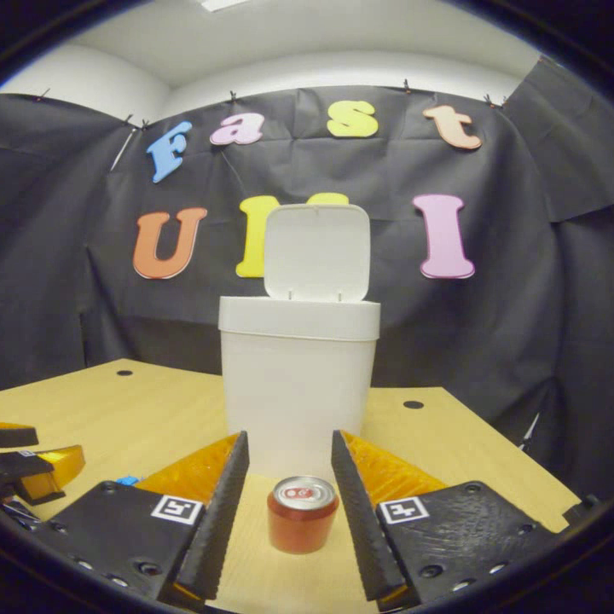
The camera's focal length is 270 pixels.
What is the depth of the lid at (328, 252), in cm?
48.1
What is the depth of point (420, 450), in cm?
40.3
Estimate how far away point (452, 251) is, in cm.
66.2
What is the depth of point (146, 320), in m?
0.885
